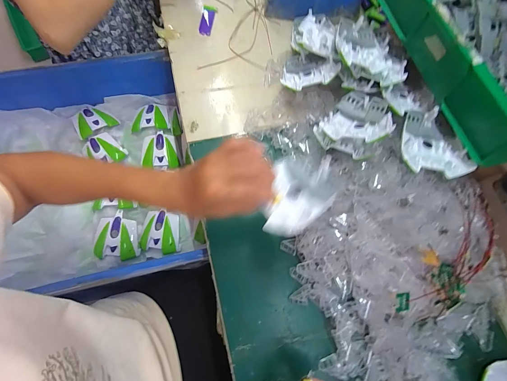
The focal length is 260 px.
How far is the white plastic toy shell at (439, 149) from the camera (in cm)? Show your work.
Opposite edges: (408, 111), (453, 178)
Real span ~ 12.3 cm
Span in pixels = sqrt((453 - 408)**2 + (178 - 111)**2) = 81 px
Depth = focal length * real span / span in pixels = 260 * 12.3 / 81 = 39.5 cm
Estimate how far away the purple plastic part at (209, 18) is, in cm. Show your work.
Opposite edges: (210, 6), (203, 35)
Real span ~ 6.5 cm
Span in pixels = sqrt((210 - 203)**2 + (35 - 6)**2) = 30 px
Depth = focal length * real span / span in pixels = 260 * 6.5 / 30 = 56.3 cm
